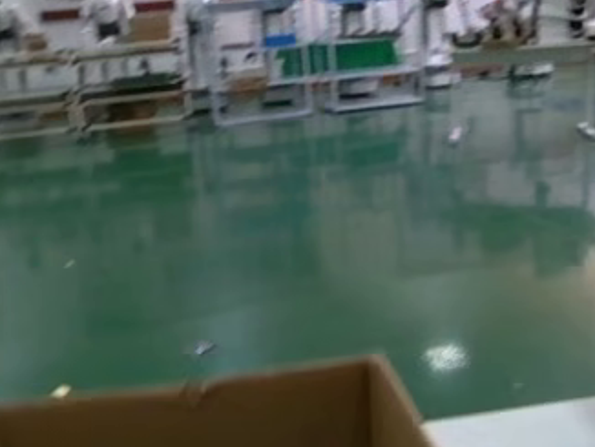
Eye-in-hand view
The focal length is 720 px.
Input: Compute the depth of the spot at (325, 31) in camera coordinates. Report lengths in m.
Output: 6.79
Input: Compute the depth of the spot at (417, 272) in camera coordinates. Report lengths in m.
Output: 3.03
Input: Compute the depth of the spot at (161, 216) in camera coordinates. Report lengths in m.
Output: 4.05
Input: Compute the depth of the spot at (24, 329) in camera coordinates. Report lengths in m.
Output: 2.82
